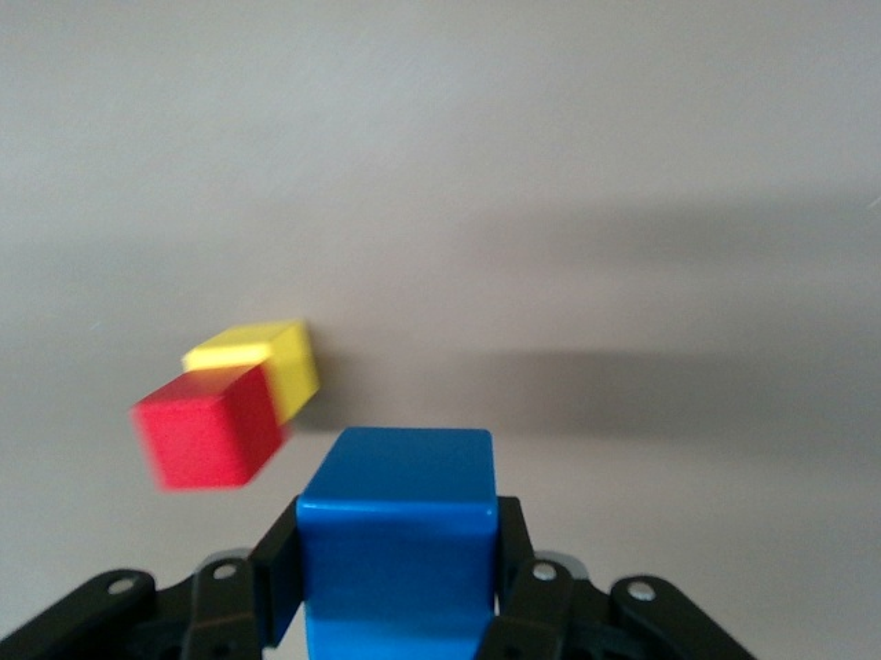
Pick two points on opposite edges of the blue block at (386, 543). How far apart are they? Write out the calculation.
Actual size ≈ 4.8 cm
Edges: (302, 543), (496, 543)
Size in pixels = 496 - 302 = 194 px
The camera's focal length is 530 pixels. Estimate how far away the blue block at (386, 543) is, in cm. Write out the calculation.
Distance from the camera = focal length · actual size / size in pixels = 530 · 4.8 / 194 = 13.1 cm
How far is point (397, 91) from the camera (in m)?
0.280
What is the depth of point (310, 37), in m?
0.279
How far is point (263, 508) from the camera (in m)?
0.383
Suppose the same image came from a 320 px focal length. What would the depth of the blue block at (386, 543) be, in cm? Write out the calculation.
Distance from the camera = focal length · actual size / size in pixels = 320 · 4.8 / 194 = 7.9 cm
